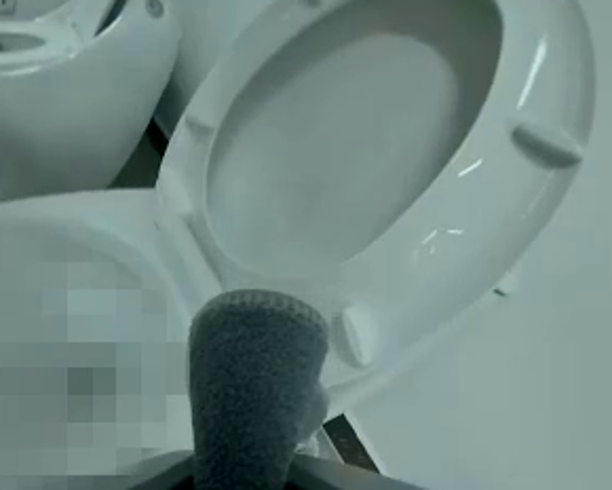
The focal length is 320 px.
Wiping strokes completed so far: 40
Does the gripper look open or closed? It looks closed around something.
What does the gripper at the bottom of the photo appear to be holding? a grey, fuzzy-looking pad
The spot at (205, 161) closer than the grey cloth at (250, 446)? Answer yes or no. No.
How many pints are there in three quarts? There are six pints in three quarts.
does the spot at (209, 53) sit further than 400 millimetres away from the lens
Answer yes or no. Yes.
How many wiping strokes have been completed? 40 wiping strokes have been completed.
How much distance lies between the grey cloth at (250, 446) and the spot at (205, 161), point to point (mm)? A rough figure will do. 310 millimetres.
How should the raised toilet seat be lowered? slowly, guiding it by its rim
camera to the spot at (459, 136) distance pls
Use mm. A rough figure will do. 241 millimetres.
